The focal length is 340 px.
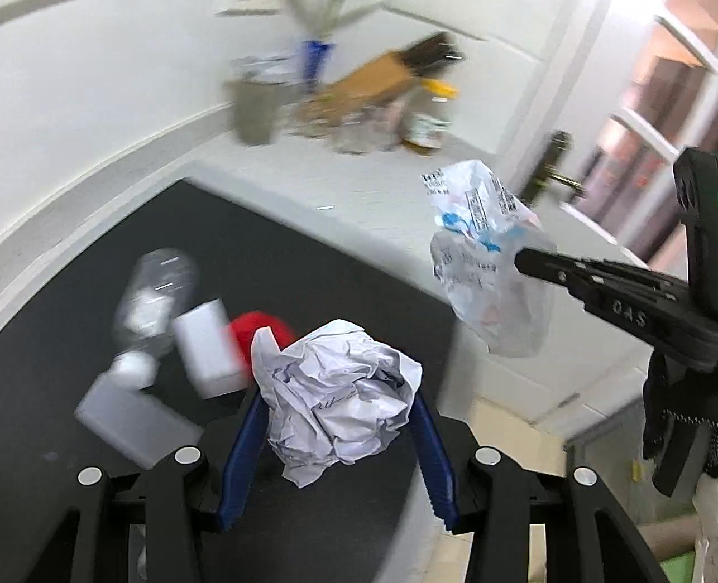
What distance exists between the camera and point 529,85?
0.598 metres

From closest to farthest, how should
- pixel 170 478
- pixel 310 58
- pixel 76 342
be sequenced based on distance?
pixel 170 478
pixel 76 342
pixel 310 58

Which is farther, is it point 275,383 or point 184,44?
point 184,44

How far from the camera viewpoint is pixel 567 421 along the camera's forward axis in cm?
124.5

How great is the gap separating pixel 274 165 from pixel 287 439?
1.673 ft

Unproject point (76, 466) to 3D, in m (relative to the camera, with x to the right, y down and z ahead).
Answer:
(-0.228, 0.141, 0.180)

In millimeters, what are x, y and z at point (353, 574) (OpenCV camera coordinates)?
(0, 220, 200)

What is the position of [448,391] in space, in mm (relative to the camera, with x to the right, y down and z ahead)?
(95, 104, 342)

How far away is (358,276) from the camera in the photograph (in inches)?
16.32

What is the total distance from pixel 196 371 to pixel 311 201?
0.325m

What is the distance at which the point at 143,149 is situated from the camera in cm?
39.4

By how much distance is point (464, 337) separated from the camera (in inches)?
15.76

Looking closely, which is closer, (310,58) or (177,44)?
(177,44)

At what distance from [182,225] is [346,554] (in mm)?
404

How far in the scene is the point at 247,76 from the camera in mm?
454

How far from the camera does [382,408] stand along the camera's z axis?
10.5cm

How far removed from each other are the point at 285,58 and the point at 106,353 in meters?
0.515

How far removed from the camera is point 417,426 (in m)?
0.101

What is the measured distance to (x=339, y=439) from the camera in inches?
4.08

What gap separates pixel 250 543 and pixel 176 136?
54.7cm

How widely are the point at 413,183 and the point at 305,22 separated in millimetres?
461

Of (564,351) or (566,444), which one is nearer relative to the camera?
(564,351)

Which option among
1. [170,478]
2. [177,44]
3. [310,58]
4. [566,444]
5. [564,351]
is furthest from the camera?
[566,444]
